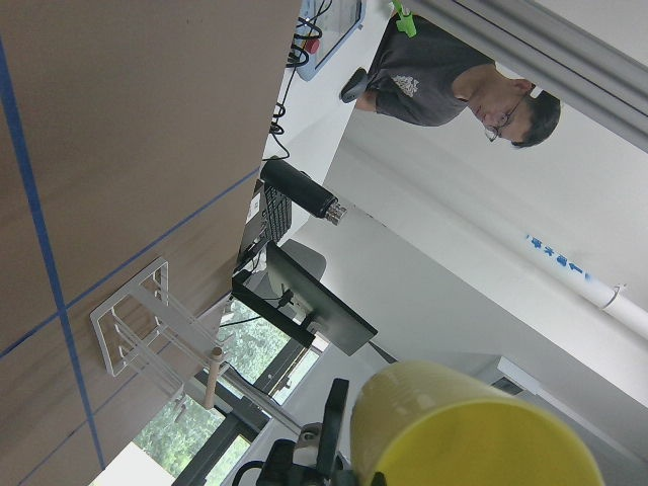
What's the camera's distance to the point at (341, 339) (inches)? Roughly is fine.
Estimated at 49 in.

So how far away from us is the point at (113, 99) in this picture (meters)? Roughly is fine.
It's 0.43 m away.

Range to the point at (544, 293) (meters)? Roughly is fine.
It's 2.47 m away.

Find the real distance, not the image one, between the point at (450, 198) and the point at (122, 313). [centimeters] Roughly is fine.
It's about 215 cm.

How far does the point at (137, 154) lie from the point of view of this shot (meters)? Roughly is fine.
Close to 0.51 m.

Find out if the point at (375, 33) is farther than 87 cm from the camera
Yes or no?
Yes.

